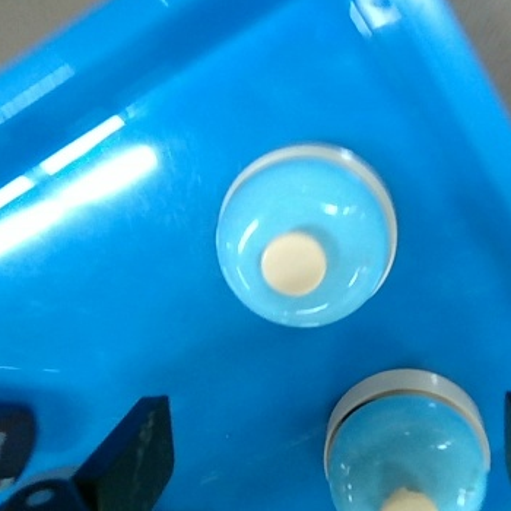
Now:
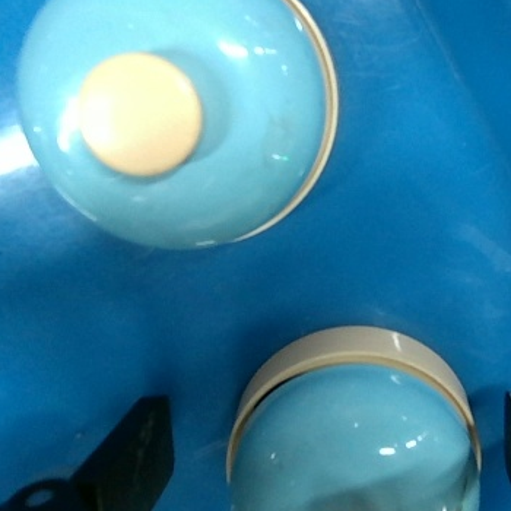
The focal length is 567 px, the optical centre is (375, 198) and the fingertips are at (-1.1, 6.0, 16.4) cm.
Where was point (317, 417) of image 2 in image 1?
[383, 427]
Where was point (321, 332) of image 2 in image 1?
[386, 372]
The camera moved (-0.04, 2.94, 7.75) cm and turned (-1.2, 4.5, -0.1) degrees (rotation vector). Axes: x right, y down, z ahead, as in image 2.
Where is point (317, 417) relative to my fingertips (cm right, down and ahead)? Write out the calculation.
Same point in image 1: (383, 427)
Lens distortion: small
Without the rotation = (383, 427) rotated by (1.2, -4.5, 0.1) degrees = (338, 414)
Parallax in x = 338 - 317 = 21 px
Pixels from centre = 338 - 375 = -37 px
Depth = (focal length × move right - pixels from centre × move ahead) / parallax = (567 × (-0.04) - (-37) × 7.75) / 21 = (-22.68 - (-286.75)) / 21 = 264.07 / 21 = 12.6 cm
Right of the camera = (x - centre x) × depth / focal length = (317 - 375) × 12.6 / 567 = -1.3 cm
Down from the camera = (y - centre y) × depth / focal length = (417 - 198) × 12.6 / 567 = 4.9 cm
Offset = (right, down, depth) - fingertips = (-1.3, 4.9, 12.6) - (-1.1, 6.0, 16.4) = (-0.2, -1.1, -3.8) cm
Between the fingers? maybe
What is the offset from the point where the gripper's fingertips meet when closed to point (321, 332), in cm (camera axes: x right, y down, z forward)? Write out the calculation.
Same point in image 1: (386, 372)
Lens distortion: small
Without the rotation = (386, 372) rotated by (1.2, -4.5, 0.1) degrees = (341, 359)
Parallax in y = 359 - 332 = 27 px
Pixels from centre = 359 - 198 = 161 px
Depth = (focal length × move down - pixels from centre × move ahead) / parallax = (567 × 2.94 - 161 × 7.75) / 27 = (1666.98 - 1247.75) / 27 = 419.23 / 27 = 15.5 cm
Right of the camera = (x - centre x) × depth / focal length = (321 - 375) × 15.5 / 567 = -1.5 cm
Down from the camera = (y - centre y) × depth / focal length = (332 - 198) × 15.5 / 567 = 3.7 cm
Offset = (right, down, depth) - fingertips = (-1.5, 3.7, 15.5) - (-1.1, 6.0, 16.4) = (-0.4, -2.3, -0.9) cm
Between the fingers? no
